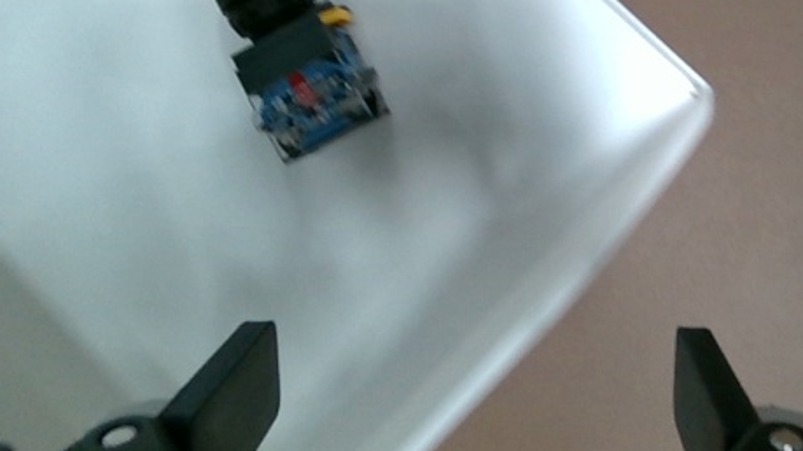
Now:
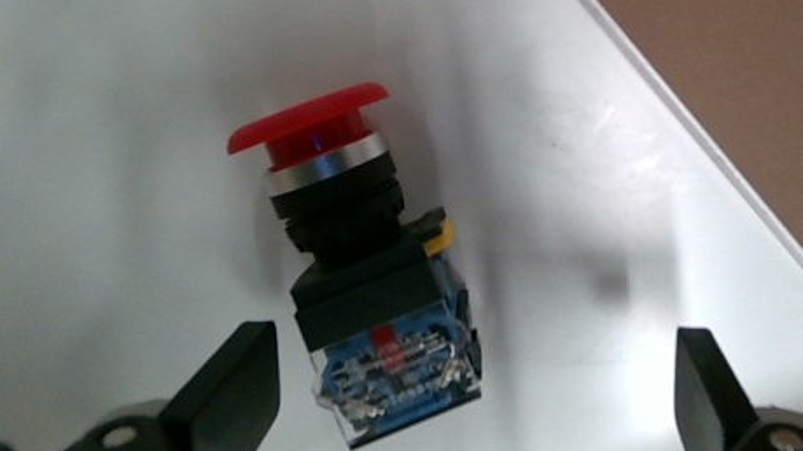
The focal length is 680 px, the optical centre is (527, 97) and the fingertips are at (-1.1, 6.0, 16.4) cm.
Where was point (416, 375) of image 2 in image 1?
[323, 106]
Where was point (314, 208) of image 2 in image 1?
out of view
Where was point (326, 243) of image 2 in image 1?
[251, 20]
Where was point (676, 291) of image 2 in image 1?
[533, 48]
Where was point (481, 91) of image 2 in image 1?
out of view
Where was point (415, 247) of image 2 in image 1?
[313, 16]
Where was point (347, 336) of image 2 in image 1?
[272, 82]
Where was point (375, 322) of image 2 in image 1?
[290, 70]
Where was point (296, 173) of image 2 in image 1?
out of view
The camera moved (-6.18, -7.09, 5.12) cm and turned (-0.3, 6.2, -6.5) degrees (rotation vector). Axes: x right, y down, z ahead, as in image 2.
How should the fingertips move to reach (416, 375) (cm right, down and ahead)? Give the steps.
In image 1: (323, 106)
Lens distortion: small
With the camera's turn undone = (323, 106) rotated by (0.3, -6.2, 6.5) degrees = (240, 74)
Parallax in y = 74 − 375 = -301 px
Pixels from centre = 74 − 97 = -23 px
Depth = (focal length × move down − pixels from centre × move ahead) / parallax = (680 × (-7.09) − (-23) × 5.12) / (-301) = (-4821.2 − (-117.76)) / (-301) = -4703.44 / (-301) = 15.6 cm
Right of the camera = (x − centre x) × depth / focal length = (416 − 527) × 15.6 / 680 = -2.5 cm
Down from the camera = (y − centre y) × depth / focal length = (375 − 97) × 15.6 / 680 = 6.4 cm
Offset = (right, down, depth) − fingertips = (-2.5, 6.4, 15.6) − (-1.1, 6.0, 16.4) = (-1.4, 0.4, -0.8) cm
Between the fingers? yes
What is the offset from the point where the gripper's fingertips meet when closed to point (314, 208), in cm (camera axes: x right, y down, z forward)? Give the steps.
In image 1: out of view, so can't triangulate
Estimated depth ≈ 15.5 cm
Right of the camera = (x − centre x) × depth / focal length = (314 − 527) × 15.5 / 680 = -4.9 cm
Down from the camera = (y − centre y) × depth / focal length = (208 − 97) × 15.5 / 680 = 2.5 cm
Offset = (right, down, depth) − fingertips = (-4.9, 2.5, 15.5) − (-1.1, 6.0, 16.4) = (-3.8, -3.5, -0.9) cm
Between the fingers? no
